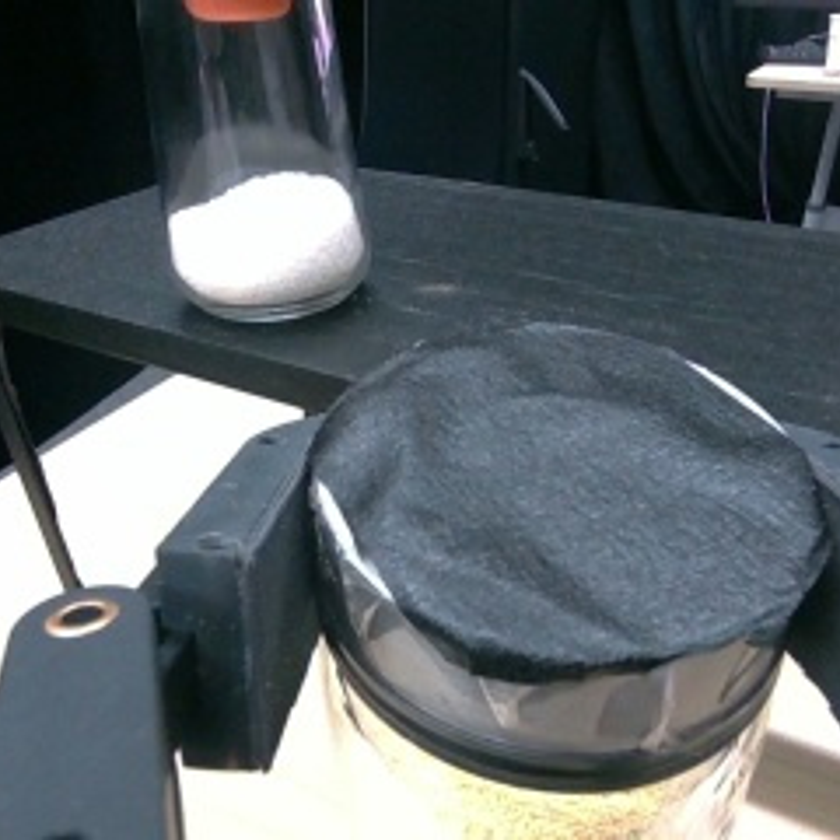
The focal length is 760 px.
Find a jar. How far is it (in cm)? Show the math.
Pixel: (246, 106)
Opposite edges: (159, 168), (349, 138)
Apparent size = √((349 − 159)² + (168 − 138)²) = 192 px
True size ≈ 5.7 cm
Depth = focal length × true size ÷ apparent size = 760 × 5.7 ÷ 192 = 22.6 cm
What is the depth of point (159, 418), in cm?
60.8
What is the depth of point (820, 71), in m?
1.47
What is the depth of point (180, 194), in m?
0.22
